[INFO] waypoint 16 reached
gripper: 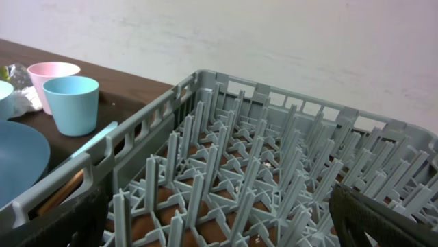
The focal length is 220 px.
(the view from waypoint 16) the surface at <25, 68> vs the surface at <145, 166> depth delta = 0.137 m
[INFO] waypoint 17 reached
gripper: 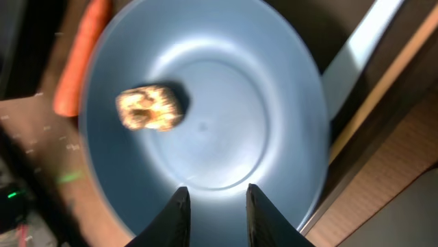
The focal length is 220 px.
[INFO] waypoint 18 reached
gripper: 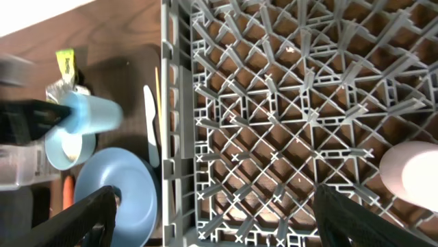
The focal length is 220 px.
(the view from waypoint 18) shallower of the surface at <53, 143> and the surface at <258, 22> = the surface at <258, 22>
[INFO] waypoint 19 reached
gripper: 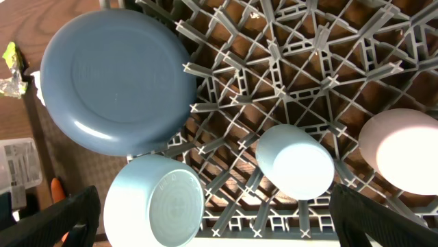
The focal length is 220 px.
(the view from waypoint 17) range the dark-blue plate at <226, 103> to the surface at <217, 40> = 0.052 m
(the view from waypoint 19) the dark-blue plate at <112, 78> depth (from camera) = 0.268 m
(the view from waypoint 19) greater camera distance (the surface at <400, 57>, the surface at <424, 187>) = the surface at <400, 57>
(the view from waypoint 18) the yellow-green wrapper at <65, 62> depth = 0.538 m
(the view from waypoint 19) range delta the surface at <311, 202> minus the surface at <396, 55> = 0.047 m
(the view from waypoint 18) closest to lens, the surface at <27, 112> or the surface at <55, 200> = the surface at <27, 112>
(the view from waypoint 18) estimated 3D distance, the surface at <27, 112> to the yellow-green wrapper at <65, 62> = 0.281 m
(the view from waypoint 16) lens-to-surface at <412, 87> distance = 0.507 m
